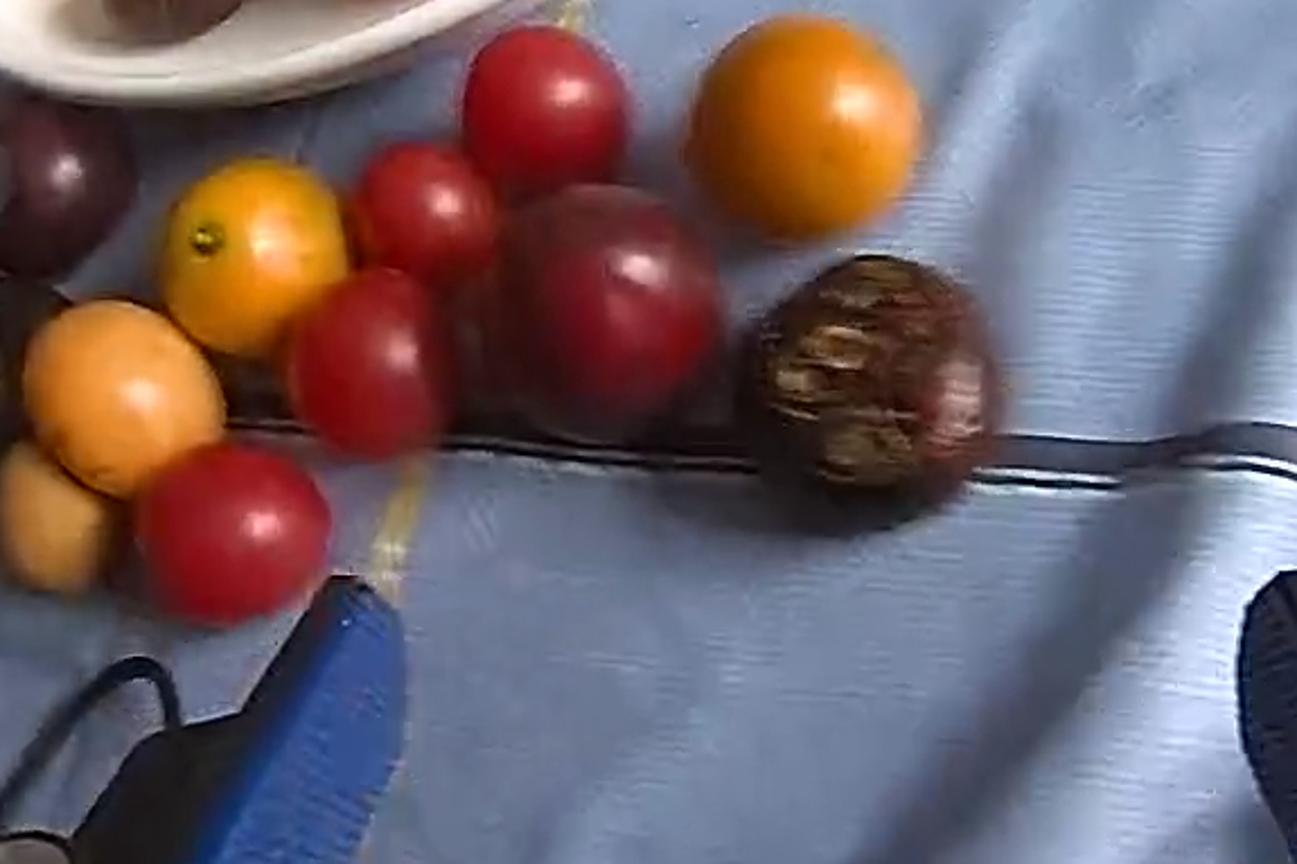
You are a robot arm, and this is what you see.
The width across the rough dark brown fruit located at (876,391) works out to 1.5 inches.
